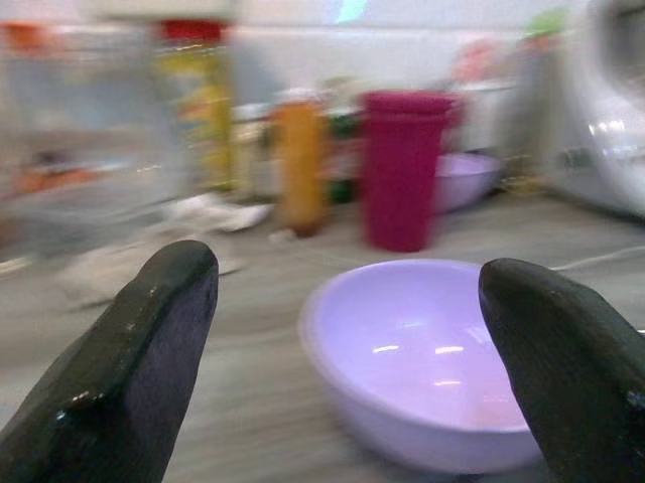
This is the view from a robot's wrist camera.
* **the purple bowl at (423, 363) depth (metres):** 0.250
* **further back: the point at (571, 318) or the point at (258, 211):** point at (258, 211)
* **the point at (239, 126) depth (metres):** 0.597
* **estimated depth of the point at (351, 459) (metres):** 0.208
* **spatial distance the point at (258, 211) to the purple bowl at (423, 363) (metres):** 0.333
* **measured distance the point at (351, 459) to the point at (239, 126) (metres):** 0.500
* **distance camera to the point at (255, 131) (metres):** 0.582
